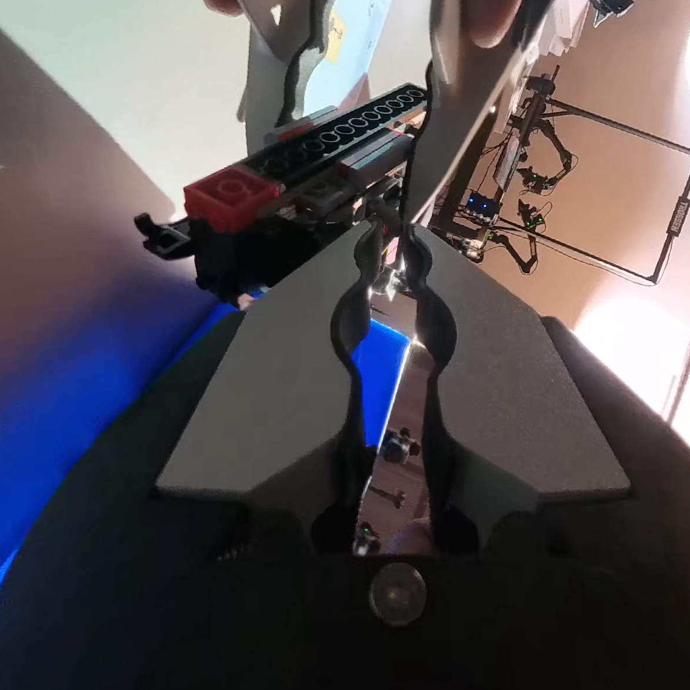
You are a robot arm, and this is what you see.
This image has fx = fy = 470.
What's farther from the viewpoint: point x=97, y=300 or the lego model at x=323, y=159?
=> Point x=97, y=300
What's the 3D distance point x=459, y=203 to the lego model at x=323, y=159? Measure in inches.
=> 114.8 inches
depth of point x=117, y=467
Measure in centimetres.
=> 7.5 centimetres
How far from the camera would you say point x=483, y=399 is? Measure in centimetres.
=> 7.8 centimetres
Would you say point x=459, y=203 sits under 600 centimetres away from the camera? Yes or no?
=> Yes
